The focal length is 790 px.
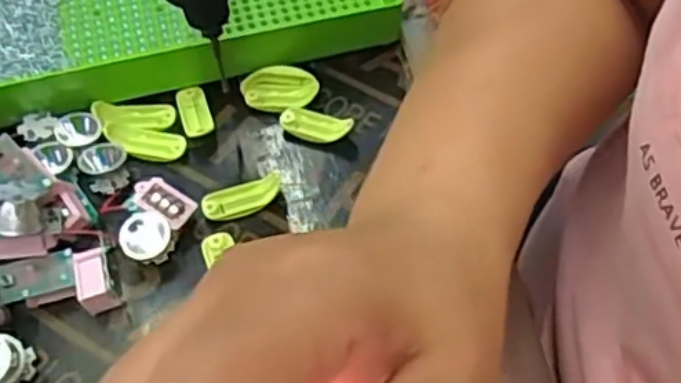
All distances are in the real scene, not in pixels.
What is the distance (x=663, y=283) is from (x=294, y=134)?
235 mm

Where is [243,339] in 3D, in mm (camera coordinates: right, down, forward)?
(-20, 31, 168)

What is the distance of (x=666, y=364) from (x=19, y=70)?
0.359m

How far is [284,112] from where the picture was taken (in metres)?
0.444

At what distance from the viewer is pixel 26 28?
1.548 feet

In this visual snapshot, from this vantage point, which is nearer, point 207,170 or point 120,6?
point 207,170

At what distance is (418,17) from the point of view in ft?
1.578

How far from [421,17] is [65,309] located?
257mm

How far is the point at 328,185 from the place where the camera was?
0.426m

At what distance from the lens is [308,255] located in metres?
0.188

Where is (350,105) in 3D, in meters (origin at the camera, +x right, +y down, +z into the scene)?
(0.007, -0.049, 0.453)

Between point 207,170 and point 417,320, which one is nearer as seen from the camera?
point 417,320

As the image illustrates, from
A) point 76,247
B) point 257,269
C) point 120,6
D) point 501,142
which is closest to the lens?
point 257,269

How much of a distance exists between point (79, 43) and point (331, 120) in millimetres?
154

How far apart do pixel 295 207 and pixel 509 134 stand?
0.164 metres

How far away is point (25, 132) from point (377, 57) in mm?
194

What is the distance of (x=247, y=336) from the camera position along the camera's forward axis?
16.9 centimetres

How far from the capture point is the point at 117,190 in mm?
424

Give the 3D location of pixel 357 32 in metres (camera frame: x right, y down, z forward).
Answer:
(0.011, -0.091, 0.450)

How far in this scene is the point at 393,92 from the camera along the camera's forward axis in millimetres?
458

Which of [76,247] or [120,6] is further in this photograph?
[120,6]

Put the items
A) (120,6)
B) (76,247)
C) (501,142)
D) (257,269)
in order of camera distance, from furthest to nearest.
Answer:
(120,6), (76,247), (501,142), (257,269)

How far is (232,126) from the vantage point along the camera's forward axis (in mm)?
446
